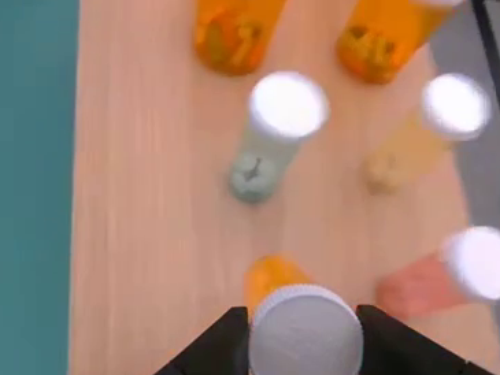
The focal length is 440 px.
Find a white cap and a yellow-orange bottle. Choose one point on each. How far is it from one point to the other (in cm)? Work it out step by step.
White cap: pixel (307, 338), depth: about 10.2 cm
Yellow-orange bottle: pixel (234, 26), depth: about 20.1 cm
Offset across the image: about 12.4 cm
Depth offset = 20.1 - 10.2 = 9.9 cm
Straight-line distance = sqrt(offset across the image^2 + depth offset^2) = sqrt(12.4^2 + 9.9^2) = 15.9 cm
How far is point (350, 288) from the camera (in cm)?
20.7
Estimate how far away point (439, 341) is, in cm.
20.8
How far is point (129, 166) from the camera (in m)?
0.200
